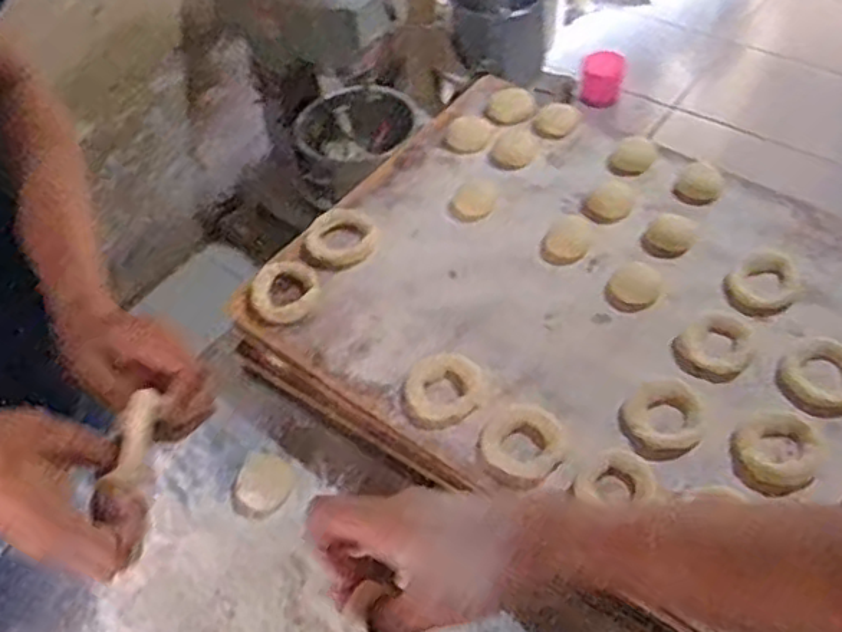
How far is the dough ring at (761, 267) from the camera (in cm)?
72.2
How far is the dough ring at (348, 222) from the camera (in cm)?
79.3
